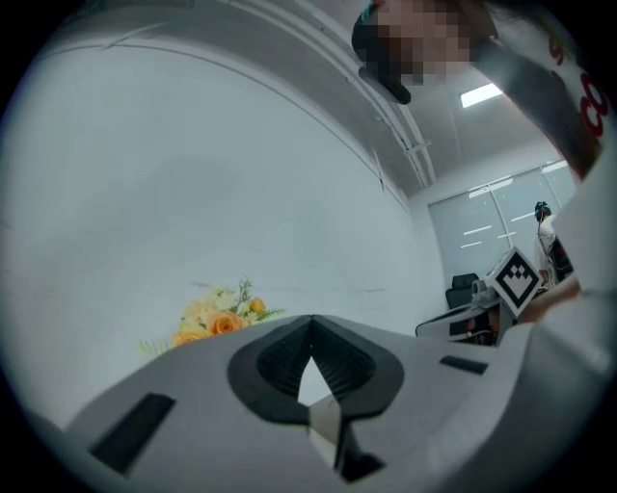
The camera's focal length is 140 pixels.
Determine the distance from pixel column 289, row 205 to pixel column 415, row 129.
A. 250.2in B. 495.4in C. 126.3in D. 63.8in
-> D
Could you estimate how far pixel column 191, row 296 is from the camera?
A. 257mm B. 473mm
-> A
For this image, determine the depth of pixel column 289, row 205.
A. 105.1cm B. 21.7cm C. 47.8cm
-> C
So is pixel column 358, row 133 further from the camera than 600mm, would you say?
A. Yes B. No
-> A
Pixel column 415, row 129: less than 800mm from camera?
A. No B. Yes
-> A
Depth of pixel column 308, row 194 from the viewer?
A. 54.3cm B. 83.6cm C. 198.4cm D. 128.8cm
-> A
